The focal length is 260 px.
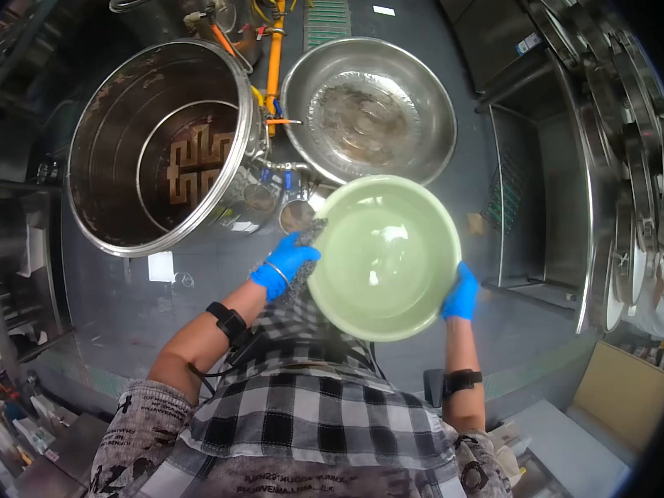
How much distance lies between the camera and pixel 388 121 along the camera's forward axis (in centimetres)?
122.8

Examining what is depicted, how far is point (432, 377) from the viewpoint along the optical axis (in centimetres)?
36.8

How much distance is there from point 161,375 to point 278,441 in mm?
174

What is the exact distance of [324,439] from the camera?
0.554 feet

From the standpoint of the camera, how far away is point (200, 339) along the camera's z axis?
0.294 meters

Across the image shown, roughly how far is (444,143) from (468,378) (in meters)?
1.094

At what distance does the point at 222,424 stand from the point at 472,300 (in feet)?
1.496

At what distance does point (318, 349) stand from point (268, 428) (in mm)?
260

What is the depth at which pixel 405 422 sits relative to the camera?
20.1 centimetres

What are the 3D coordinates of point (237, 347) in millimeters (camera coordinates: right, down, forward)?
(-138, 146, 339)

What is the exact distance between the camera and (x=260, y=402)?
181 mm

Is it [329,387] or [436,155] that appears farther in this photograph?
[436,155]

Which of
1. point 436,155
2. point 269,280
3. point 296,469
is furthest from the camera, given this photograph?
point 436,155

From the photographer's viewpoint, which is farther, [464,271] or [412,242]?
[412,242]

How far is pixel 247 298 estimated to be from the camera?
35.9cm

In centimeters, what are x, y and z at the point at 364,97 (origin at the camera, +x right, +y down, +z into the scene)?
(19.3, -81.9, 120.3)

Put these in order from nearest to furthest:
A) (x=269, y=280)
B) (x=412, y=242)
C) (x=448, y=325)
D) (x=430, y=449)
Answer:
1. (x=430, y=449)
2. (x=269, y=280)
3. (x=448, y=325)
4. (x=412, y=242)

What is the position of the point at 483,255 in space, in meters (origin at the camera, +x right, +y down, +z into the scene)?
(0.937, 0.040, 1.379)

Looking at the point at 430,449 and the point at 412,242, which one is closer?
the point at 430,449

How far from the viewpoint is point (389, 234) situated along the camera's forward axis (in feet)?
1.799

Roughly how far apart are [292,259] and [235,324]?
0.451ft

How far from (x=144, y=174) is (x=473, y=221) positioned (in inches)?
65.57

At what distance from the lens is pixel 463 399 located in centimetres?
32.7
